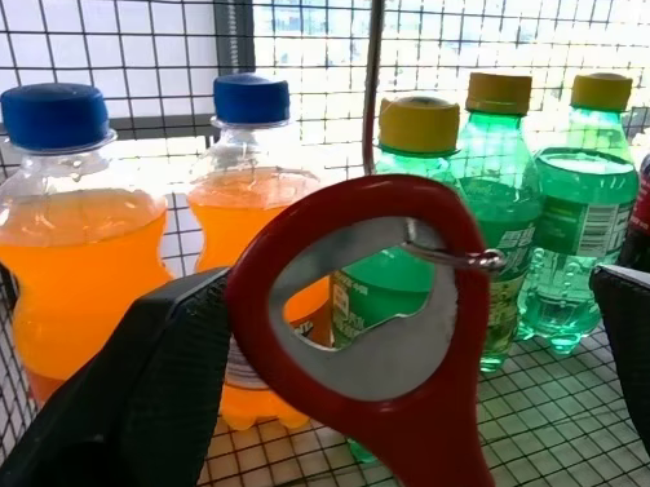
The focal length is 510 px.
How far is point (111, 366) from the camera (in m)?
0.062
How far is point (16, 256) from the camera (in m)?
0.166
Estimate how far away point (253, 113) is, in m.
0.197
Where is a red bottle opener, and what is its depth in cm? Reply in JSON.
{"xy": [385, 363], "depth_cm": 9.9}
